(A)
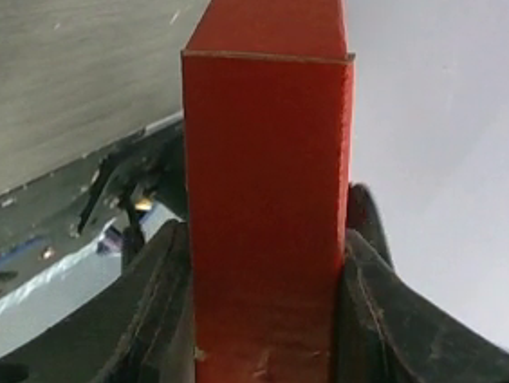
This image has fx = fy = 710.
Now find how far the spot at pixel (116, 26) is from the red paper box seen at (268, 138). Close to 27.3 cm.
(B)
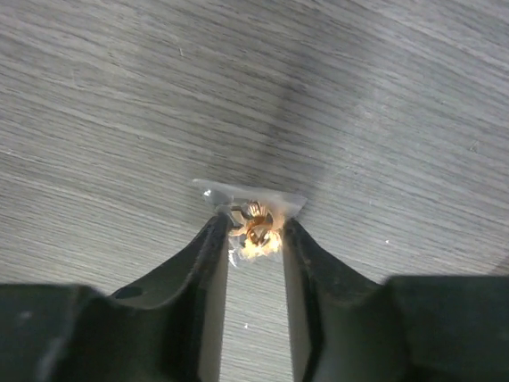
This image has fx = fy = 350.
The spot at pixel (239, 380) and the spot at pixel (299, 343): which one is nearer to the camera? I'd say the spot at pixel (299, 343).
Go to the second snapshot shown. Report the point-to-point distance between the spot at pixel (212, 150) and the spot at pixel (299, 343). It comes to 7.6 cm.
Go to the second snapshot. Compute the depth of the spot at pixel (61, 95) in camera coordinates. Looks like 12.7 cm.
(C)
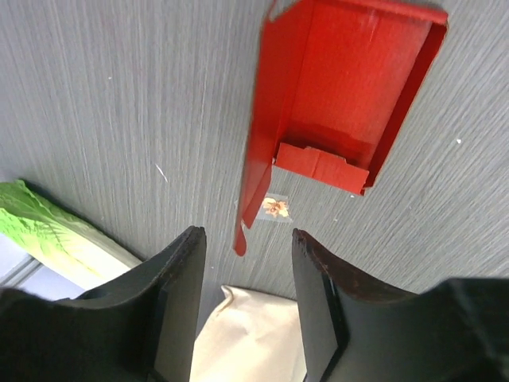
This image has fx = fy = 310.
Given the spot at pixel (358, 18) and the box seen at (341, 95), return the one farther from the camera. That's the box seen at (341, 95).
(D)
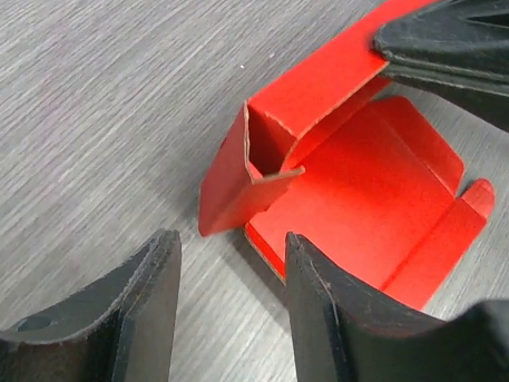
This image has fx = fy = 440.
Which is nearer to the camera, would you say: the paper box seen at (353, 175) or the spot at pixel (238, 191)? The spot at pixel (238, 191) is closer.
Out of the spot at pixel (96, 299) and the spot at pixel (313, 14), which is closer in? The spot at pixel (96, 299) is the nearer one.
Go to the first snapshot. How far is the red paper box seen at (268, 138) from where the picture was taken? About 10.6 cm.
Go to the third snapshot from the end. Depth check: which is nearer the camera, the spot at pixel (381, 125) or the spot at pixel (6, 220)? The spot at pixel (381, 125).
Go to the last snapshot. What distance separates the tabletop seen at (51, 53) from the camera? It's 22.1 cm away.
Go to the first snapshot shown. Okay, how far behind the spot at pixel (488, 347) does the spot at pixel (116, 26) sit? About 28.1 cm.
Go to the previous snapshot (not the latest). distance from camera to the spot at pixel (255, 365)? 38.7 cm.
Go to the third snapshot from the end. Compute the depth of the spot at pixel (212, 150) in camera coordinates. About 13.5 cm from the camera.
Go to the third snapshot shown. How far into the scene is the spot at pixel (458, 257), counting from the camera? Depth: 28.5 cm.
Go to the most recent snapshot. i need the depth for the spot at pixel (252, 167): 15.1 cm from the camera.
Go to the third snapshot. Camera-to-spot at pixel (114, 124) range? Somewhere near 34.5 cm.
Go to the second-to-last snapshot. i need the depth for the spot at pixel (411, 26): Estimated at 19.4 cm.
